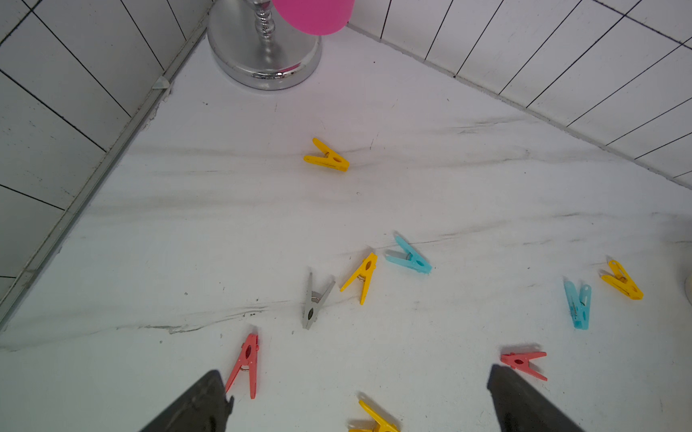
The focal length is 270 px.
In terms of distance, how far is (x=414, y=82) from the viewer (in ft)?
1.35

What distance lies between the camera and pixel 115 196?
30.0 centimetres

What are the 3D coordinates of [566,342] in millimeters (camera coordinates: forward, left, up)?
(335, -281, -151)

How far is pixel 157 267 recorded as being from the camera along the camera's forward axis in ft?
0.94

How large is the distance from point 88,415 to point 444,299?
372mm

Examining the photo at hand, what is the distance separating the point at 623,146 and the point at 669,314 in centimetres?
24.9

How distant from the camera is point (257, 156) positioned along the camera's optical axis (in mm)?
339

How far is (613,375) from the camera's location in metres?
0.33

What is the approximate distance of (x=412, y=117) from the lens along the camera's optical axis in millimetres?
393

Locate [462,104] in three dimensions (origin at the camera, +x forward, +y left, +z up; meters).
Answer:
(0.415, -0.178, 0.158)

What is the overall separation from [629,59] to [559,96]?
79 mm

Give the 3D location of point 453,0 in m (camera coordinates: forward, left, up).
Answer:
(0.365, -0.142, 0.267)

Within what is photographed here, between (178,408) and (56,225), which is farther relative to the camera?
(56,225)

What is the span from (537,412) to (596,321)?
16.07 inches

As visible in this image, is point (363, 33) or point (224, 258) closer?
point (224, 258)

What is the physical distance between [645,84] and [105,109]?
691mm

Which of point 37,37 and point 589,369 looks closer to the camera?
point 37,37

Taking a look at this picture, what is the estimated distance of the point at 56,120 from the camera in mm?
286

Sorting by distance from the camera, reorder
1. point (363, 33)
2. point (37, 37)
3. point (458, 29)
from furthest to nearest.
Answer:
point (363, 33)
point (458, 29)
point (37, 37)

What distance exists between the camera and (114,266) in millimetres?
280

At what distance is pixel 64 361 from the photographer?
0.826ft

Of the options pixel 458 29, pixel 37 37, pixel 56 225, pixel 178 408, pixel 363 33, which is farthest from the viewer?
pixel 363 33

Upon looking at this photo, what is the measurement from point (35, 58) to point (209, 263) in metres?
0.23
